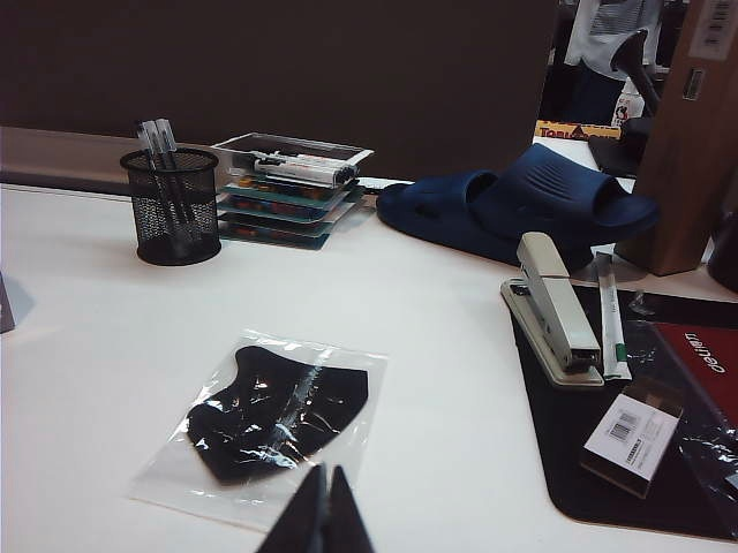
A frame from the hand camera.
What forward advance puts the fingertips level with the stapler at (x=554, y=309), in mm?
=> In the pointing direction, the distance still to close between the jaws and the stapler at (x=554, y=309) is 271 millimetres.
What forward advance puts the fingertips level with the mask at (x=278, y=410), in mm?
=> In the pointing direction, the distance still to close between the jaws and the mask at (x=278, y=410) is 186 millimetres.
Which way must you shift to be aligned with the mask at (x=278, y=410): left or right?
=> The mask at (x=278, y=410) is positioned to the gripper's left.
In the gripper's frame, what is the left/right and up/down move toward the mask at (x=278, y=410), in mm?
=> The alignment correction needed for the mask at (x=278, y=410) in the gripper frame is 59 millimetres to the left and 177 millimetres down.
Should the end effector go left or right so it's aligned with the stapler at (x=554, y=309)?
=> To bring the tool in line with the stapler at (x=554, y=309), nudge it right.
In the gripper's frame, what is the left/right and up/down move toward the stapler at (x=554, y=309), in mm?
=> The sideways and vertical offset from the gripper's axis to the stapler at (x=554, y=309) is 141 millimetres to the right and 152 millimetres down.
